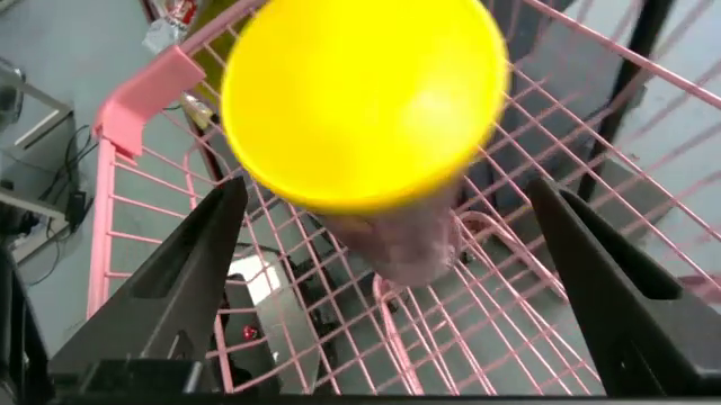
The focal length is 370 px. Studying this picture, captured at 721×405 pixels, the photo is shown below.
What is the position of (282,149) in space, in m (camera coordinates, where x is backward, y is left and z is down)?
(-0.090, 0.019, -0.013)

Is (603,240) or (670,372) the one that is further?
(603,240)

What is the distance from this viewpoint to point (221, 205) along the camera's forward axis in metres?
0.106

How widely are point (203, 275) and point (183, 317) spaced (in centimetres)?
1.3

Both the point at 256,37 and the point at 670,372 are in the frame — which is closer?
the point at 670,372

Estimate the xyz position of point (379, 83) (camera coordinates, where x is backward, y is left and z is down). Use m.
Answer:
(-0.087, -0.005, -0.028)

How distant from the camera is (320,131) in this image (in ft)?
0.291

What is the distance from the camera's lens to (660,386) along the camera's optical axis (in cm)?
6.6

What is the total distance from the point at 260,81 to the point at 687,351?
10.4 cm

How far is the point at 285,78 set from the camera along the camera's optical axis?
94 mm

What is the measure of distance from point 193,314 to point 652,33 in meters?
0.455

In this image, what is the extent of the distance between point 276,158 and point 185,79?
0.231 metres

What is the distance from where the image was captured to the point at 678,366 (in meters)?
0.062

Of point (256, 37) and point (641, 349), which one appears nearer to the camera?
point (641, 349)

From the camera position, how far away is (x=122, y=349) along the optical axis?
6.3 centimetres

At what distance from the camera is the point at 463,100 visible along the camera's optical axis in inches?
3.21

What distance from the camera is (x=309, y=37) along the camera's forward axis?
9.4cm

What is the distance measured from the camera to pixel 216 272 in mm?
99

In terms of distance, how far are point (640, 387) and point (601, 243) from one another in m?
0.034

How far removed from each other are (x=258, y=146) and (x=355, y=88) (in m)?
0.028

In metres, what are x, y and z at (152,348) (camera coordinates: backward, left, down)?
(-0.065, 0.036, 0.026)
